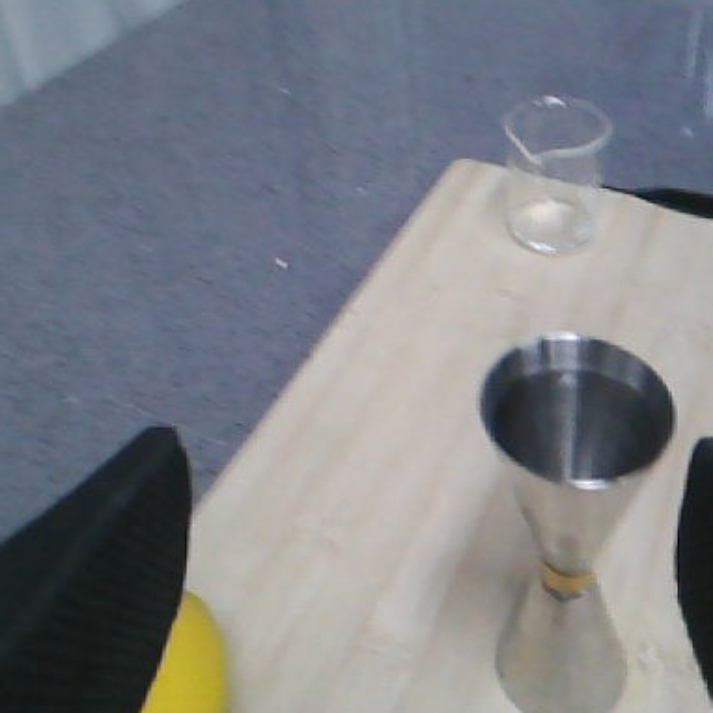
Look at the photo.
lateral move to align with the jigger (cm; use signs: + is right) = 3.6
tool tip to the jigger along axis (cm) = 10.7
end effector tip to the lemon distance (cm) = 16.6
